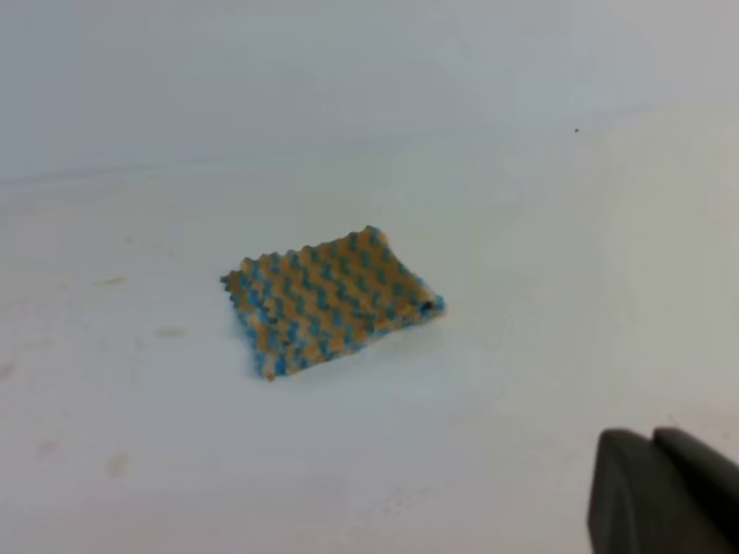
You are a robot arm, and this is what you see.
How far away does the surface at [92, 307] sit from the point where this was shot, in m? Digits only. 0.442
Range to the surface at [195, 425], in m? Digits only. 0.366
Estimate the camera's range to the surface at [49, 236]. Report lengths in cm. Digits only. 50.6
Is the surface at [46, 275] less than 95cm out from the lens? Yep.
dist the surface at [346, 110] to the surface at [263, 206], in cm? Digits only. 12.1
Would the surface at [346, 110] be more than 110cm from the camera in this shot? Nope.
